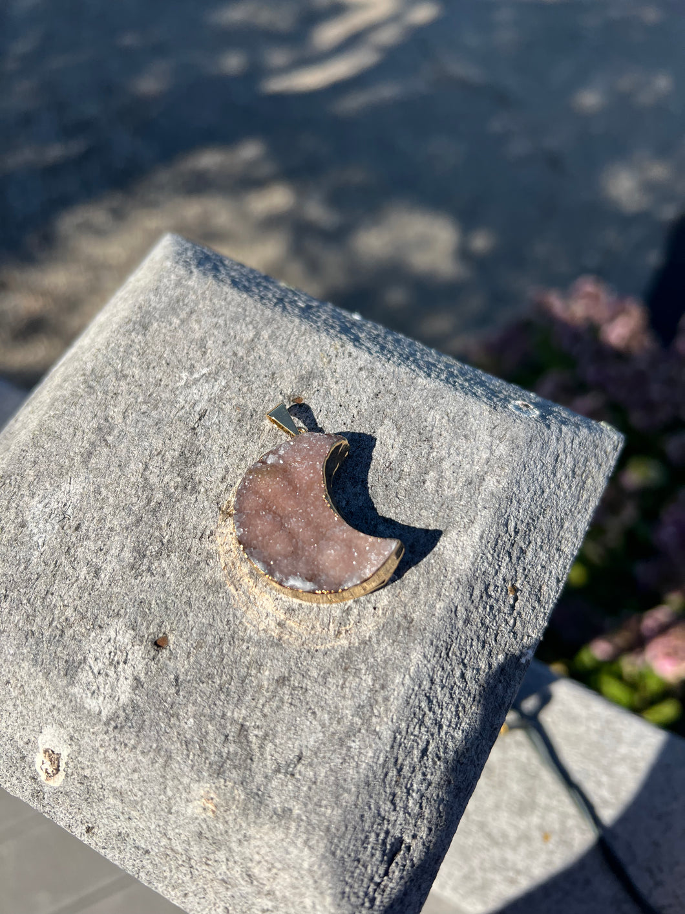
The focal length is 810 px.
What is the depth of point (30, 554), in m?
0.18
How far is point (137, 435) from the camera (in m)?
0.19
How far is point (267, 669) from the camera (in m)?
0.18
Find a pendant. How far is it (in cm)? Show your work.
Pixel: (306, 522)
Edge pixels: (267, 414), (346, 599)
Size in pixels = √((346 − 267)² + (599 − 414)²) = 201 px
True size ≈ 4.2 cm
Depth = focal length × true size / size in pixels = 810 × 4.2 / 201 = 16.9 cm
